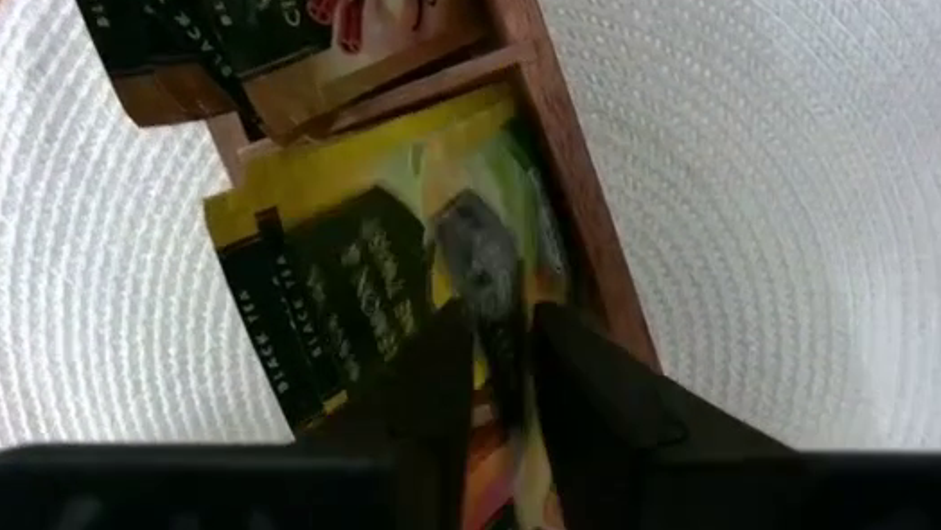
Is the yellow-green sachet at pixel <360, 290> right of the gripper or left of it?
1: right
2: left
2
How far should I advance the hand so its fingertips are level with the yellow-green sachet at pixel <360, 290>?
14 mm
